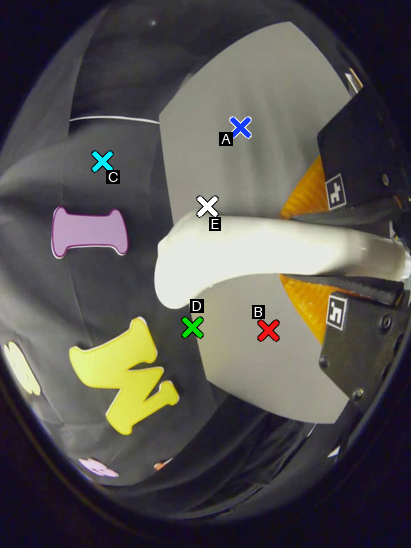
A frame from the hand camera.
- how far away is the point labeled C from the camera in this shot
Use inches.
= 15.1
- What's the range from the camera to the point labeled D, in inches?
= 25.5
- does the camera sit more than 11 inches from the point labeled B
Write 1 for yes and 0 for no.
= 0
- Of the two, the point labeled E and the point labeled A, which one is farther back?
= point labeled E
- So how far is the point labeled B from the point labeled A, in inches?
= 8.8
